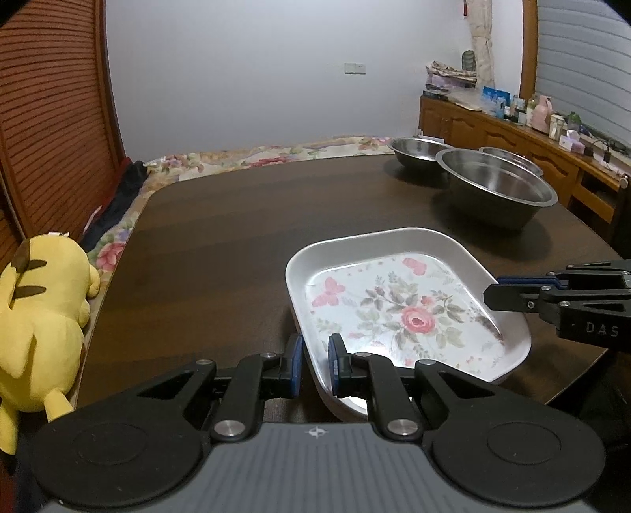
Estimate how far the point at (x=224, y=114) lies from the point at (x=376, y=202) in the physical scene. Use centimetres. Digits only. 195.0
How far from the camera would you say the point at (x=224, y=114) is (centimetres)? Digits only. 181.0
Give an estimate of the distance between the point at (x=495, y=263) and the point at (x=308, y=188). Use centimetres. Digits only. 25.5
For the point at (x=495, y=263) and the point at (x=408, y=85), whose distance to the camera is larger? point at (x=408, y=85)
